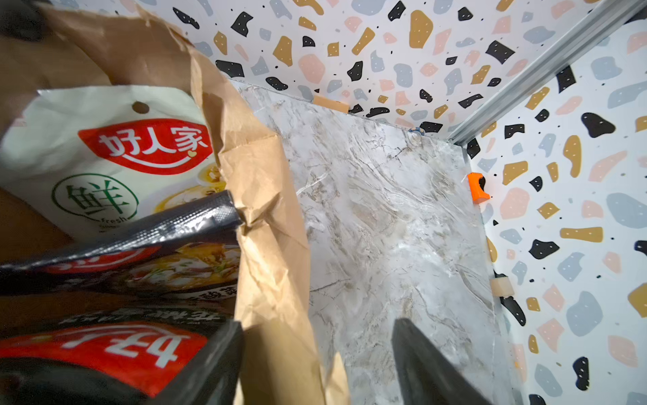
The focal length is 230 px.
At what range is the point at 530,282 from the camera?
413mm

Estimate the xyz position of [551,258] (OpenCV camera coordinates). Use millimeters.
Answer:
(382, 87, 389)

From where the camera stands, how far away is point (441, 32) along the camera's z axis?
0.394 m

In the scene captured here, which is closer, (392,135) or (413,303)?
(413,303)

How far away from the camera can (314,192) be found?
15.82 inches

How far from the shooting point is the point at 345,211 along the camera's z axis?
406mm

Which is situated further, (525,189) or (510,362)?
(525,189)

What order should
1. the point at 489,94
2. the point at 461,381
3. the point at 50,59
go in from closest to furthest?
the point at 461,381, the point at 50,59, the point at 489,94

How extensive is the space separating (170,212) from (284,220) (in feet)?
0.171

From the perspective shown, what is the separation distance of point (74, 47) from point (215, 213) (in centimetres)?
9.6

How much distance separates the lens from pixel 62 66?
0.343 feet

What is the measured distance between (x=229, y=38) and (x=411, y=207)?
462 mm

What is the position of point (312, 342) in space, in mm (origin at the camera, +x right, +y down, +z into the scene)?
(-4, 48, 84)

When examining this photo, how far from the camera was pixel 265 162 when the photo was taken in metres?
0.111

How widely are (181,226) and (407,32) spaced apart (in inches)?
18.26

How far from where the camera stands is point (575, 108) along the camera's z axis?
0.385m

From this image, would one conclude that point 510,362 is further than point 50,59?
Yes

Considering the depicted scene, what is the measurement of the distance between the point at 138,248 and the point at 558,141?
586 mm

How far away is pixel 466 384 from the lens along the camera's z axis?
0.062 metres

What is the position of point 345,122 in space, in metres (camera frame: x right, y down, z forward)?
(0.046, -0.157, 0.480)

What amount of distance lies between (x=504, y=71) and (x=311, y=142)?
0.392 m

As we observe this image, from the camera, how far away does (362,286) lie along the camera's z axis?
1.200 ft

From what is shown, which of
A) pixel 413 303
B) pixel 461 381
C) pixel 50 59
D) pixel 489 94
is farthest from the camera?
pixel 489 94
